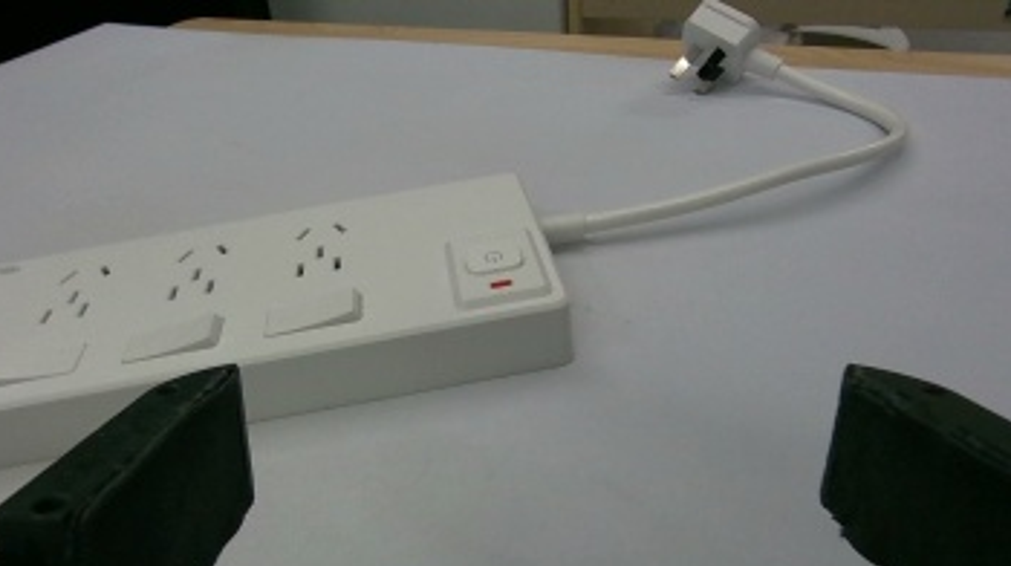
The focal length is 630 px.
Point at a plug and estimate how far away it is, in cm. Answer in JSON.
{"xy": [720, 30], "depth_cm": 31.2}
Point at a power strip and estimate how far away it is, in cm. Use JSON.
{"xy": [379, 295], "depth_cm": 19.5}
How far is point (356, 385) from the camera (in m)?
0.191
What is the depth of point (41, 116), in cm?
44.3
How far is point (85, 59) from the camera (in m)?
0.542
